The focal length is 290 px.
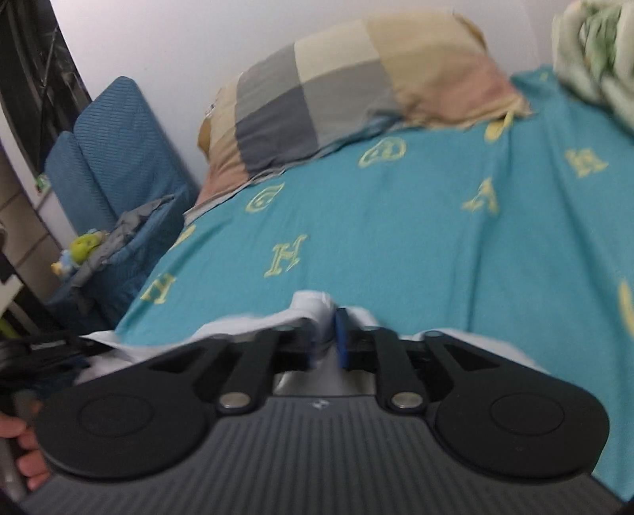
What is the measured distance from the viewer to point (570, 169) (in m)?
0.170

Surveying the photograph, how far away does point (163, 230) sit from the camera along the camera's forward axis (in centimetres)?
73.3

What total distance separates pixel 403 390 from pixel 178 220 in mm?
872

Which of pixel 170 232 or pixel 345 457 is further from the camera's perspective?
pixel 170 232

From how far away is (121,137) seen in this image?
0.834 metres

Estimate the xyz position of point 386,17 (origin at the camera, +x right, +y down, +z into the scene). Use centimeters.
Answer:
(13.3, -47.6, 45.6)

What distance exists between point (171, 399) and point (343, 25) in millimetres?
668

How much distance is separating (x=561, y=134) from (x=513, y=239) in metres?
0.170

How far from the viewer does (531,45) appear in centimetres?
56.9

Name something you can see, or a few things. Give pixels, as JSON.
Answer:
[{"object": "sheet", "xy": [396, 222]}, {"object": "crumpled floral quilt", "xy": [594, 52]}, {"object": "white garment", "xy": [313, 313]}]

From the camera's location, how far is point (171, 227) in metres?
0.764

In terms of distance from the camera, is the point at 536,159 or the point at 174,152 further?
the point at 174,152

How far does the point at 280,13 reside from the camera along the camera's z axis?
0.632 m

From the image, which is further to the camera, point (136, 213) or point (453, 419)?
point (136, 213)

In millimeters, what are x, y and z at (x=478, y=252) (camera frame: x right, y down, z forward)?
(94, 2, 160)

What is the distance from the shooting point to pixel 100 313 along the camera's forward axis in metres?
0.721

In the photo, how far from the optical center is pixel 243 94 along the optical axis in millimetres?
574

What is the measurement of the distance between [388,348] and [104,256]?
0.833m
